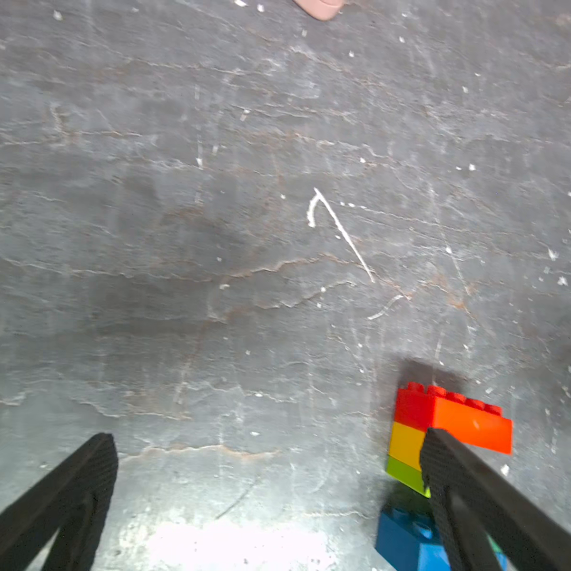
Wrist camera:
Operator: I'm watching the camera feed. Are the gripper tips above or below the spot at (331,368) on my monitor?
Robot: below
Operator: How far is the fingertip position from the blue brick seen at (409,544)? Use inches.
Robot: 5.3 in
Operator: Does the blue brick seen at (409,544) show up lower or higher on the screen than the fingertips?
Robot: lower
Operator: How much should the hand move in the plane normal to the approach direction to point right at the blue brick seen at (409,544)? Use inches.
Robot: right by 2.9 in and down by 4.3 in
